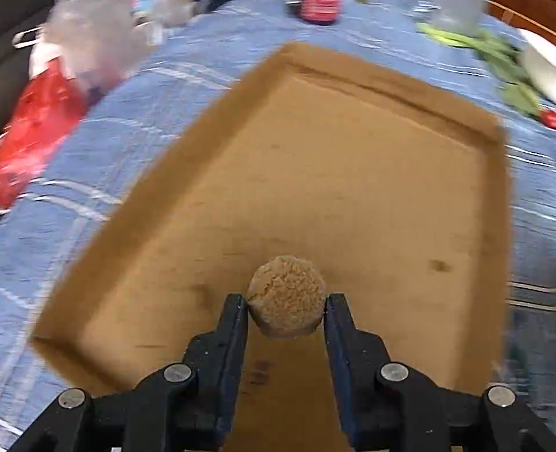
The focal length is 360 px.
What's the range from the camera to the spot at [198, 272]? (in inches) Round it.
8 inches

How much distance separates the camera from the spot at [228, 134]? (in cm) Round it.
25 centimetres

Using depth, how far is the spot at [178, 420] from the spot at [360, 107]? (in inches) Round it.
11 inches

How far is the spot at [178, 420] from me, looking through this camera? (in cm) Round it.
7 centimetres

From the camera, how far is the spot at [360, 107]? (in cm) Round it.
29 centimetres

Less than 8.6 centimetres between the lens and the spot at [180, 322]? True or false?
False

